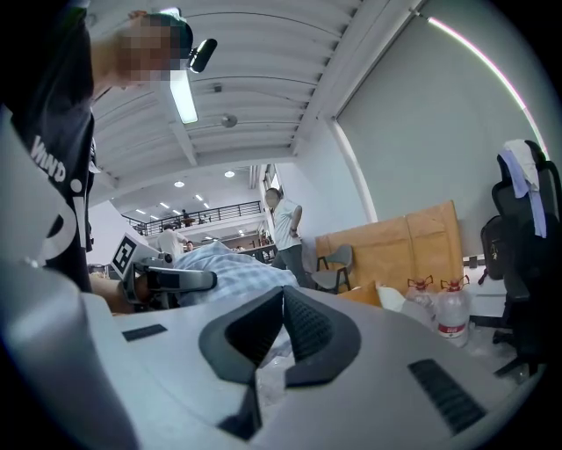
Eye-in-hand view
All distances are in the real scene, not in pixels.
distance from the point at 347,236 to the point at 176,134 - 259 centimetres.
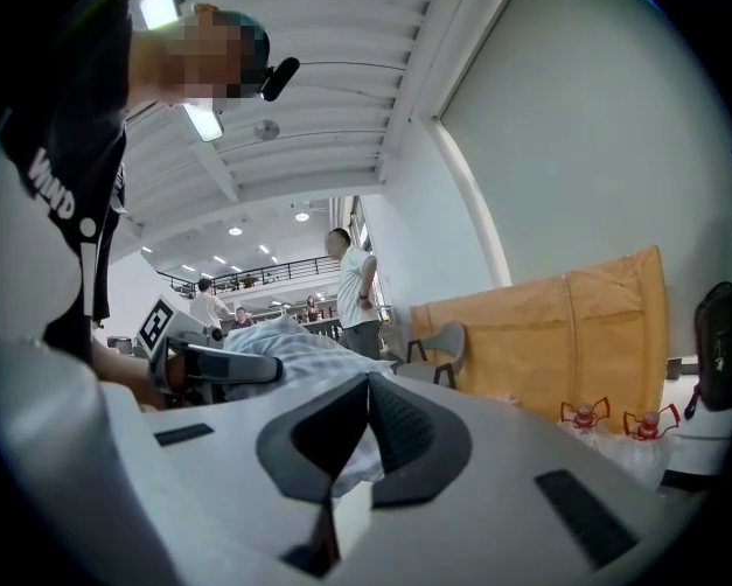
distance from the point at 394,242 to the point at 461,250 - 125 centimetres.
